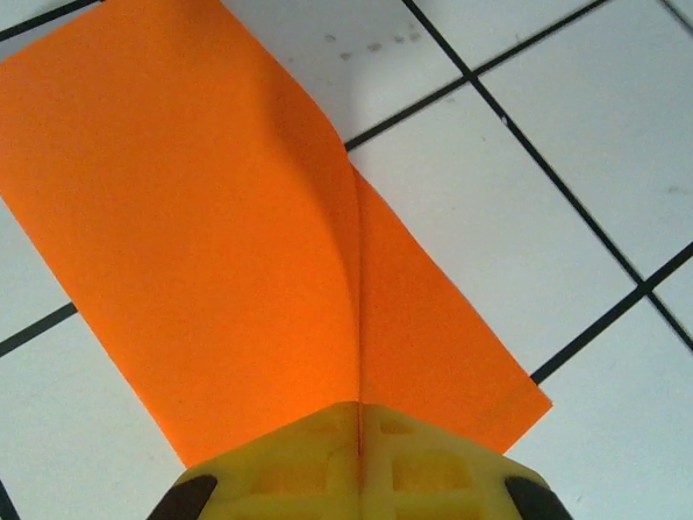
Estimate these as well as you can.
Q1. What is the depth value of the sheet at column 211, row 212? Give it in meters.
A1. 0.150 m

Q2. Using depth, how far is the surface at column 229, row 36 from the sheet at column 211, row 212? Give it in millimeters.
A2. 69 mm

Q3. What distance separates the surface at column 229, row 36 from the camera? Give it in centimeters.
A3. 16.8 cm

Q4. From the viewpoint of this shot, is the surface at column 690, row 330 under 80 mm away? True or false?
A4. false

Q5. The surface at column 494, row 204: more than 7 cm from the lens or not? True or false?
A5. true

